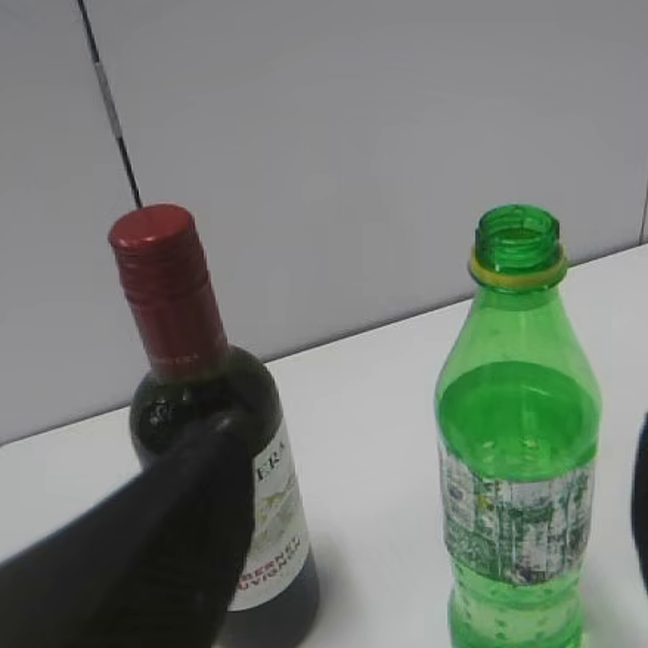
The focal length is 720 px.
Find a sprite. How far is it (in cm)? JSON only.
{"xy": [520, 532], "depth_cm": 26.9}
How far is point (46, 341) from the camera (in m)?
0.472
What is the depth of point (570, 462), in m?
0.256
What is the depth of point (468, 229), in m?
0.582
